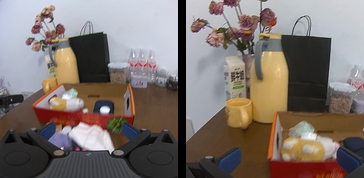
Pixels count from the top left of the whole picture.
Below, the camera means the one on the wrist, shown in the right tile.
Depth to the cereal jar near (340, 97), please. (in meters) About 0.61 m.
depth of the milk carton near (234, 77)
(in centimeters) About 55 cm.
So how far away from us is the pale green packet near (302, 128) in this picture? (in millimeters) About 392 mm.
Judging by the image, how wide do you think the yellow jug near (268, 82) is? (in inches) About 5 in.
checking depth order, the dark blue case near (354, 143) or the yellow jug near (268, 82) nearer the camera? The dark blue case.
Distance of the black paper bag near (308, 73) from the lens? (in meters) About 0.60 m.
